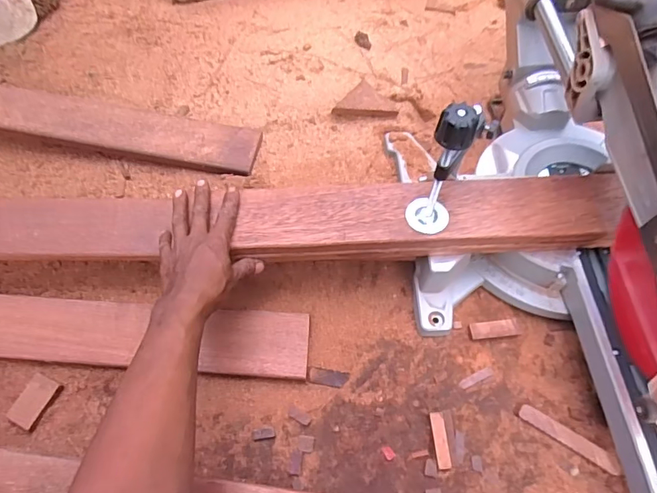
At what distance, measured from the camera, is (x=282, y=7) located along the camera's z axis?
919mm

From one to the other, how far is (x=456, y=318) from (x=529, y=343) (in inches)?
3.91

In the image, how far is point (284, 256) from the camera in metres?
0.56

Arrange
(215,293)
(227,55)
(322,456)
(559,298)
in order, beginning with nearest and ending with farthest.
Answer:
(215,293), (322,456), (559,298), (227,55)

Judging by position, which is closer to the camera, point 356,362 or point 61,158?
point 356,362

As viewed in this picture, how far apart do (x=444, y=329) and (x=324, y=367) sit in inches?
6.54

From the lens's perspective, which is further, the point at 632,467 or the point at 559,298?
the point at 559,298

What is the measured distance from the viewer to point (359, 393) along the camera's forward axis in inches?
22.50

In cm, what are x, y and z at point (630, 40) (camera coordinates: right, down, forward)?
(29.4, -19.9, 46.8)

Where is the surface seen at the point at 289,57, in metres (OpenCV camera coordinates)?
(-0.072, -0.337, 0.837)

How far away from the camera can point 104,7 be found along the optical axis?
90.2cm

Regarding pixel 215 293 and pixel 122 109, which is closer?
pixel 215 293

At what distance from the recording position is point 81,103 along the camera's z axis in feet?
2.48

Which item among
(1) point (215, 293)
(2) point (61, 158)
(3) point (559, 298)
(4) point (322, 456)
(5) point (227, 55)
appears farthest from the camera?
(5) point (227, 55)

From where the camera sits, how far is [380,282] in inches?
25.29

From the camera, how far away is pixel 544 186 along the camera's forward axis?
59.1cm

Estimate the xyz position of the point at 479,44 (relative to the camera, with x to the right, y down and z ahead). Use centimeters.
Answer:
(28.2, -37.4, 88.6)

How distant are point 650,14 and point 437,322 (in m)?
0.38

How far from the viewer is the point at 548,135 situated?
68.8cm

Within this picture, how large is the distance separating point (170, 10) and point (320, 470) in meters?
0.88

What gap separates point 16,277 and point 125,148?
0.815 feet

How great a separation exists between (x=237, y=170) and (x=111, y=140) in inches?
8.11

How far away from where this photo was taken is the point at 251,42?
0.87 m
